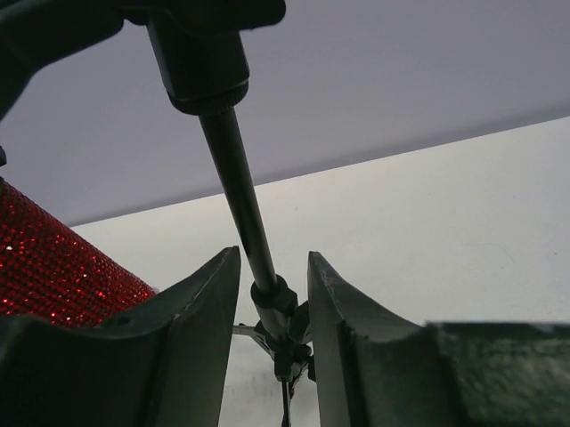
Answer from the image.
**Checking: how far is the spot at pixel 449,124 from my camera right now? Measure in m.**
0.472m

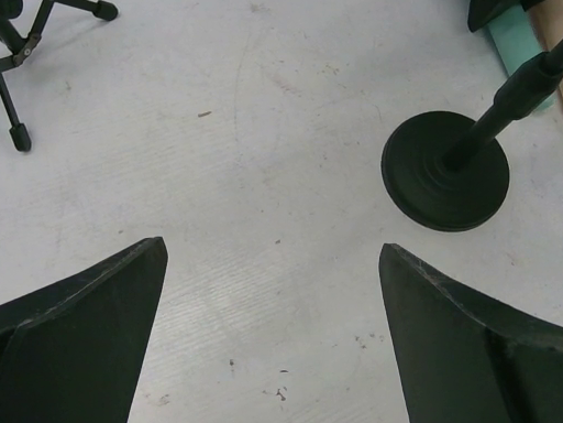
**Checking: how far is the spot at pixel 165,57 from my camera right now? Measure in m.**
0.398m

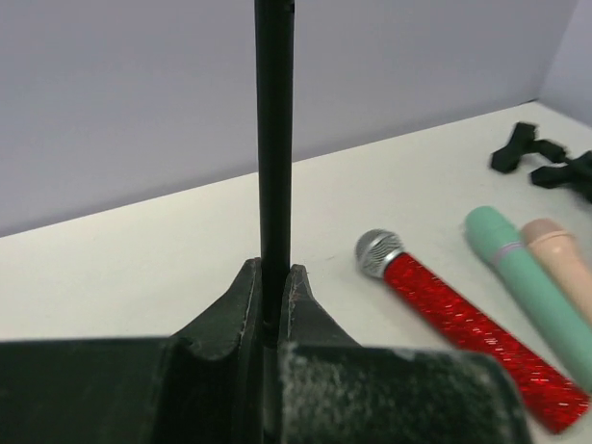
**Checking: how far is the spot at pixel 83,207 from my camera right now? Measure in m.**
0.512m

